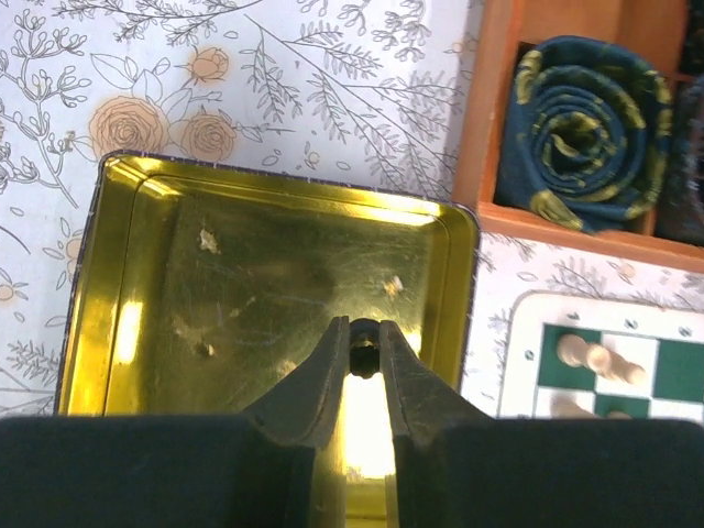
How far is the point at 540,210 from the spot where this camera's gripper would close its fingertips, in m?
0.107

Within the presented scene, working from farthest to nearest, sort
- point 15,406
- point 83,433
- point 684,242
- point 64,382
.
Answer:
point 15,406 → point 684,242 → point 64,382 → point 83,433

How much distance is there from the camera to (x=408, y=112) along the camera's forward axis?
0.871ft

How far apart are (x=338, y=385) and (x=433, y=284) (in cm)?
17.6

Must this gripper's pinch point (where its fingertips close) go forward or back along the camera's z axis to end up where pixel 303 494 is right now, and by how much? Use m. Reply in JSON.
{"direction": "back", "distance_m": 0.098}

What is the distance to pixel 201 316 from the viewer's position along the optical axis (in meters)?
0.252

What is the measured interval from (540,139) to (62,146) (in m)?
0.244

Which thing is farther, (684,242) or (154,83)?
(154,83)

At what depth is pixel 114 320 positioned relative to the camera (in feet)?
0.801

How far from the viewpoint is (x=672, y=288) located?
0.277 m

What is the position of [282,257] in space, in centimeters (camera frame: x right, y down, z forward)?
(-3.7, -0.3, 25.5)

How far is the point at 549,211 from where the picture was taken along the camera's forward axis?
0.202 meters

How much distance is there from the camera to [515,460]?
31 millimetres

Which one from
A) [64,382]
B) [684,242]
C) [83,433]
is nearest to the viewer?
[83,433]

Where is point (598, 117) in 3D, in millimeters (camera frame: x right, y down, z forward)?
(125, -74, 233)

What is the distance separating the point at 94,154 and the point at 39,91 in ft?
0.137

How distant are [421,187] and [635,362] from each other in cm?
16.5

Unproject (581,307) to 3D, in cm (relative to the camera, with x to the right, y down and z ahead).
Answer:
(13.5, 2.6, 27.0)

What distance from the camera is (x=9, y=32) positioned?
0.250 m

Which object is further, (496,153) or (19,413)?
(19,413)

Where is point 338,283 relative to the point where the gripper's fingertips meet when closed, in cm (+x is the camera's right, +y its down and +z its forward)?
(-1.3, -1.0, 10.8)

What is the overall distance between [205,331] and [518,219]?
169mm

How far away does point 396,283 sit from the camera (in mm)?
260

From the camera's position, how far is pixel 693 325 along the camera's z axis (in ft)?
0.903

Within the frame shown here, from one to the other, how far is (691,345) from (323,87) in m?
0.267

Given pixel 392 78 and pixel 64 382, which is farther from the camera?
pixel 392 78

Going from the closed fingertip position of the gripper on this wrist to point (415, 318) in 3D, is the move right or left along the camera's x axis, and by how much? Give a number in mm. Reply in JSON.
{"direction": "right", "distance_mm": 30}
